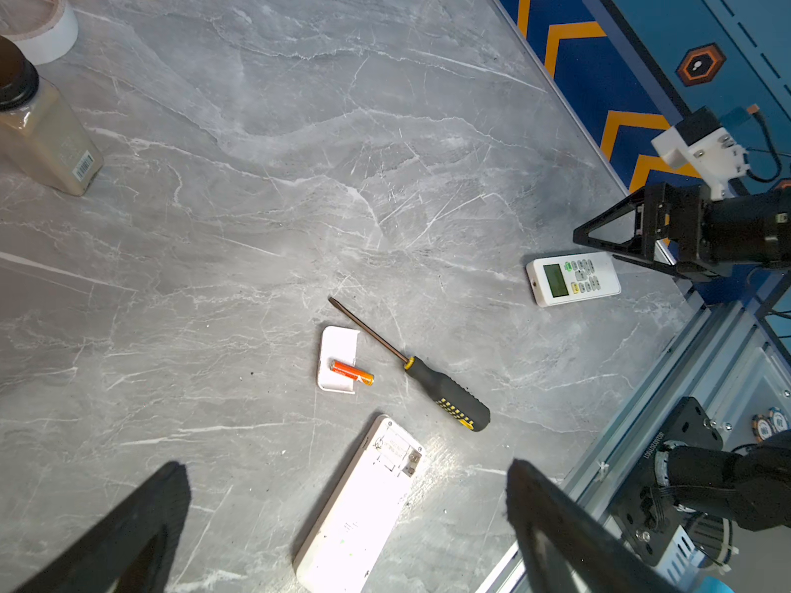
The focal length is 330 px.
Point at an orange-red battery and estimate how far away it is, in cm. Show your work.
Location: (351, 373)
Edges: (330, 364), (373, 381)
Size in the image = √((373 − 330)² + (381 − 364)²) = 46 px
Real size ≈ 4.4 cm
Distance = focal length × real size / size in the image = 330 × 4.4 / 46 = 31.6 cm
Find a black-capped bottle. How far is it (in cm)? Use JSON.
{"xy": [24, 117], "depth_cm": 21.3}
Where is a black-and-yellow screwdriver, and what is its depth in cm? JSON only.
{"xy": [425, 379], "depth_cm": 32.4}
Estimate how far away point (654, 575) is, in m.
0.061
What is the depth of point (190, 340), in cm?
28.9
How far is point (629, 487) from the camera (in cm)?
37.6
